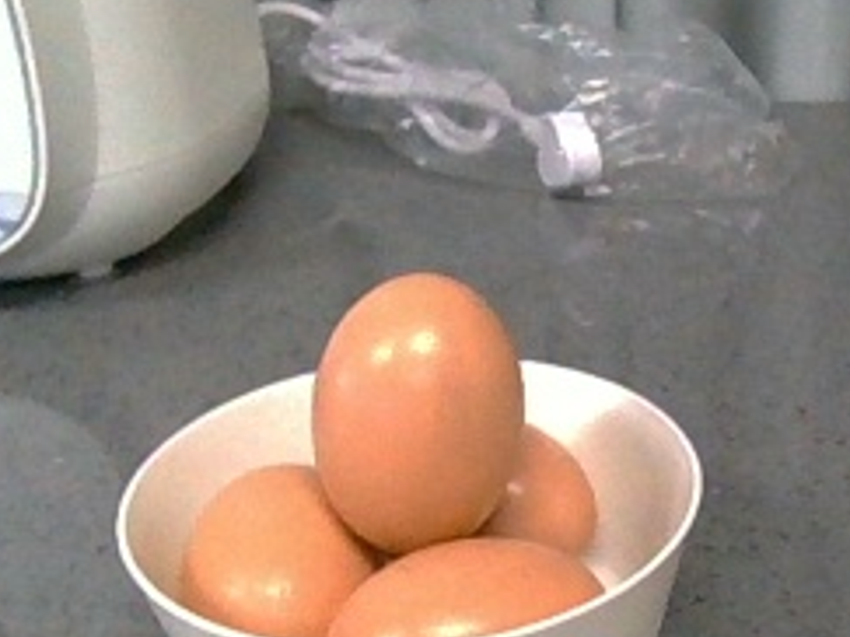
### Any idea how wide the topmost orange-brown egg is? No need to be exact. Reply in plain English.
Best guess: 4 cm.

